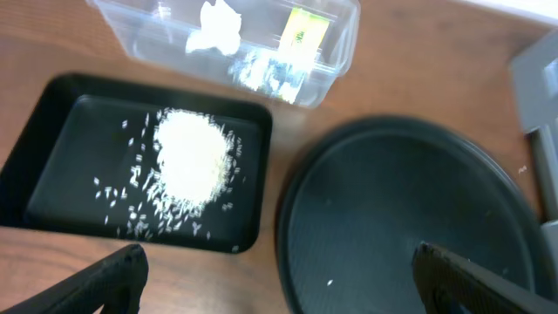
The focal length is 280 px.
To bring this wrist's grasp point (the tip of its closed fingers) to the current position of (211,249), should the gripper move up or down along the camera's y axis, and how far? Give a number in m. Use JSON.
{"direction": "down", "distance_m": 0.072}

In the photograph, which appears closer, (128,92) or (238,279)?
(238,279)

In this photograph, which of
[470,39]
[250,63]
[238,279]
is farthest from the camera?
[470,39]

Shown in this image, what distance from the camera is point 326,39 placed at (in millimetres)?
407

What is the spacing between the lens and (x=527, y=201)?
0.414 meters

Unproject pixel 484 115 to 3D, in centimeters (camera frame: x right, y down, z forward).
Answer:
(33.8, -7.0, 46.6)

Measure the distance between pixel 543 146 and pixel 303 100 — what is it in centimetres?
37.2

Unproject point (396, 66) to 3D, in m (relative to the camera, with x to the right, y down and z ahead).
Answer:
(0.195, -0.154, 0.478)

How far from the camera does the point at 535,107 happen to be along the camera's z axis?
44.7 cm

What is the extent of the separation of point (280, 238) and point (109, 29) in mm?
397

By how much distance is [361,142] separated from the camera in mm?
408

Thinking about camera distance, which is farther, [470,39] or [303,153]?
[470,39]

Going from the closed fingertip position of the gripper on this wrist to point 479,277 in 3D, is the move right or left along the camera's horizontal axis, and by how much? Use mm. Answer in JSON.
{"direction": "right", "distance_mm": 48}

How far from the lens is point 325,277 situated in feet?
1.082

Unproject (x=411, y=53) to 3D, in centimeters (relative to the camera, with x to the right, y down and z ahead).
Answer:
(23.0, -18.2, 49.4)

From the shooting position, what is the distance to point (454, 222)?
38.2 cm

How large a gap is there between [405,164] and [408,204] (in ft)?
0.194

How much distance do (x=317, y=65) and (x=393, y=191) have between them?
0.198 meters

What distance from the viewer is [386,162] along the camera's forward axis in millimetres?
402

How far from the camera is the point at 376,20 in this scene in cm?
51.2

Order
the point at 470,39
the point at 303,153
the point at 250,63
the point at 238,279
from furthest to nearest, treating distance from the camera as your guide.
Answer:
the point at 470,39, the point at 303,153, the point at 250,63, the point at 238,279

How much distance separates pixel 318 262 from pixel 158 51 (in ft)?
1.120

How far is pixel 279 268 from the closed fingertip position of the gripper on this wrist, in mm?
246

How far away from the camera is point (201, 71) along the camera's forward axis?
1.298 feet

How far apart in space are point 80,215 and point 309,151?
0.286 metres

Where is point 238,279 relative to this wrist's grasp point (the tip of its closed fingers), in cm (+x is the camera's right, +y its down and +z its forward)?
(-4.7, 10.4, 22.4)

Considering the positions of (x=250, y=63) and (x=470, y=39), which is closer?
(x=250, y=63)
